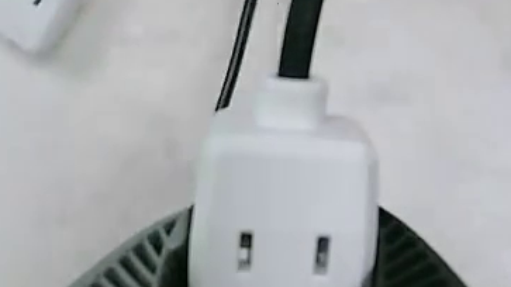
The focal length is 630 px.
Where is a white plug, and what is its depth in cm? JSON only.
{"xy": [285, 217], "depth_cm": 10.4}
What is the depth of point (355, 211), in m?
0.104
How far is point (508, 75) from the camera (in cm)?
19.5
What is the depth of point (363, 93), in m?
0.208
